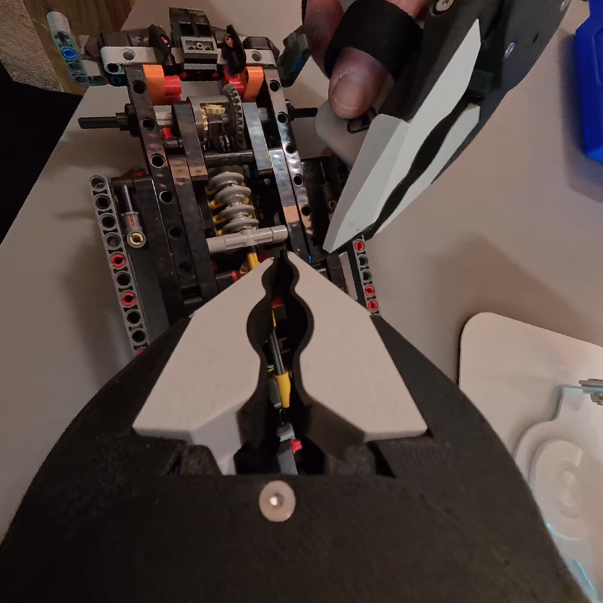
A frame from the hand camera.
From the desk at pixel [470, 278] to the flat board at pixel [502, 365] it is 71 mm.
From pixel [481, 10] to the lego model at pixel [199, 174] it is 123 mm.
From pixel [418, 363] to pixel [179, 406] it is 59 mm.
